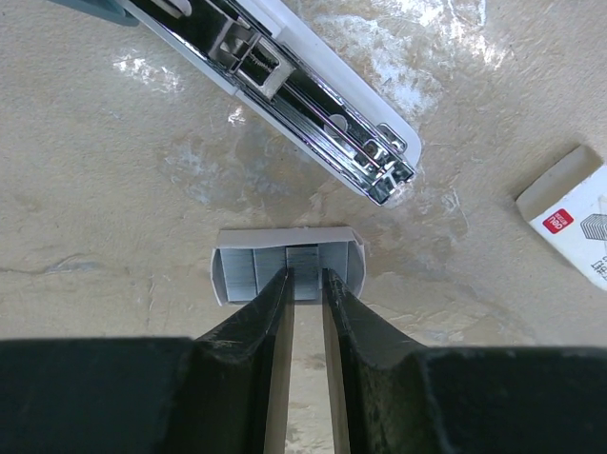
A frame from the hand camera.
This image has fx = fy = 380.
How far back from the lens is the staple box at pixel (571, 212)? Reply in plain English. The staple box at pixel (571, 212) lies at roughly 131 mm from the camera.
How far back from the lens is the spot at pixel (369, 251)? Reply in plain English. The spot at pixel (369, 251) lies at roughly 160 mm from the camera.
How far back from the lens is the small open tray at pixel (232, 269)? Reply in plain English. The small open tray at pixel (232, 269) lies at roughly 155 mm from the camera.
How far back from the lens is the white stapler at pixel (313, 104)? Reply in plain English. The white stapler at pixel (313, 104) lies at roughly 105 mm from the camera.
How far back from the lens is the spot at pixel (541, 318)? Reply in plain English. The spot at pixel (541, 318) lies at roughly 182 mm from the camera.
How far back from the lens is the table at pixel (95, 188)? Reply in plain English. The table at pixel (95, 188) lies at roughly 144 mm from the camera.
